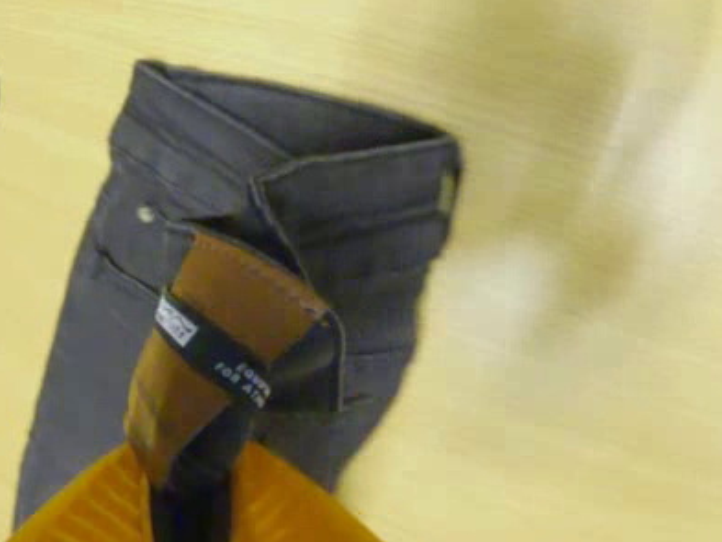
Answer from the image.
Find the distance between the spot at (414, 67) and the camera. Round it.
Somewhere near 22 cm.
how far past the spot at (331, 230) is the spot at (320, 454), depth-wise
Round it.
I'd say 4 cm.
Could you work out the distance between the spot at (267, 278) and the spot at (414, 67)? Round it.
The distance is about 14 cm.
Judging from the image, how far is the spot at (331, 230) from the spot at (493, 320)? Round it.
Close to 8 cm.
